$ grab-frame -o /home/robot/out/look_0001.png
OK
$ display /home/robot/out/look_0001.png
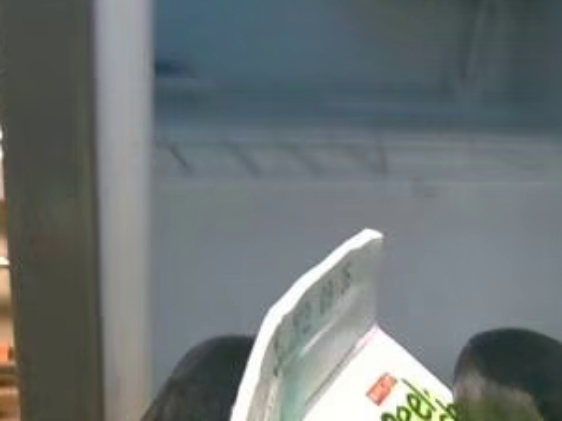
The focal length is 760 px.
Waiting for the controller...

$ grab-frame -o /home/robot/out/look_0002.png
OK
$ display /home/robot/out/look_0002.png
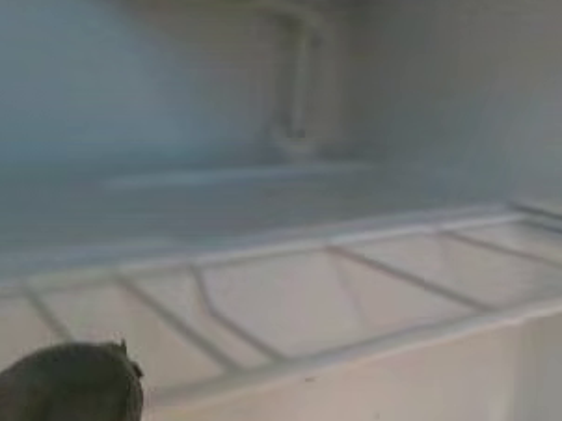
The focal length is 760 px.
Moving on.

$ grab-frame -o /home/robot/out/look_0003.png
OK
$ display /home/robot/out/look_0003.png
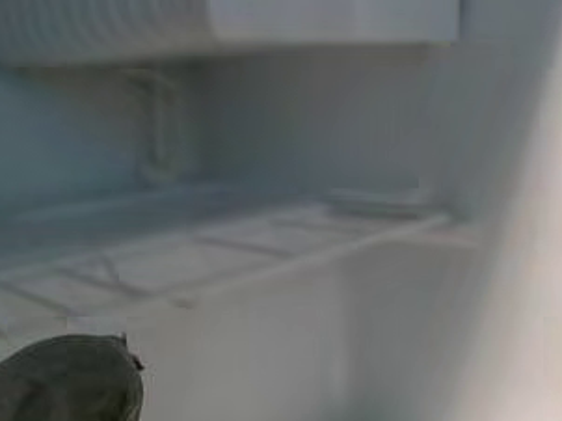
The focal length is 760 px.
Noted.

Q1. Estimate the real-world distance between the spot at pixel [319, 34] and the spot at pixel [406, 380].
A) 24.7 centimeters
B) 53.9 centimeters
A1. A

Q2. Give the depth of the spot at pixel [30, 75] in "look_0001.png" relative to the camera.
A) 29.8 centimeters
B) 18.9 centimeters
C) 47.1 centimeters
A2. B

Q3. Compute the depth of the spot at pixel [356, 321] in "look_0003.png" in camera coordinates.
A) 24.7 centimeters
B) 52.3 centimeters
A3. B

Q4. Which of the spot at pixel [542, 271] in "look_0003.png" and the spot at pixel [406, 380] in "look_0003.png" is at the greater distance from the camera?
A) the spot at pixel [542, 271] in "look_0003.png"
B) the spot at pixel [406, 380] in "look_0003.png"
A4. B

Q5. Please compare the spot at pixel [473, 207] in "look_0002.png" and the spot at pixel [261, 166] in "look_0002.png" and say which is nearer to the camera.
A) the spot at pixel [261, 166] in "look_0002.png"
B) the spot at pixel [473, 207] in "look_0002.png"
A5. B

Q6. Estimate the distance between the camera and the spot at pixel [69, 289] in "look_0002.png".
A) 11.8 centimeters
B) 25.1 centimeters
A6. B

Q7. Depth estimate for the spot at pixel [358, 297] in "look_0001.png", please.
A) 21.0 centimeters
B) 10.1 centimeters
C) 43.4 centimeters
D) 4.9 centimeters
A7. B

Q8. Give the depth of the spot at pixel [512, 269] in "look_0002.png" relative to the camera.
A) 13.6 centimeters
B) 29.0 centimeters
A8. B

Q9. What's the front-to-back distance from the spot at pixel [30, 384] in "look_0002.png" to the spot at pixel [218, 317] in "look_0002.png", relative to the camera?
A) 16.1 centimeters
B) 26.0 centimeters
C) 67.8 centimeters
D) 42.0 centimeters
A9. A

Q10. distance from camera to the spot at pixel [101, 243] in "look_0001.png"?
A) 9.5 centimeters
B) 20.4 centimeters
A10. B

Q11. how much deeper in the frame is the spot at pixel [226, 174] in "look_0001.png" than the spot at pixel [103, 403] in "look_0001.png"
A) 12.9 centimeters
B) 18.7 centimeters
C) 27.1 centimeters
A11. A

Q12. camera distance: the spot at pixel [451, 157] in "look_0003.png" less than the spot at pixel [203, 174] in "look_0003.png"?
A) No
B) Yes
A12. B

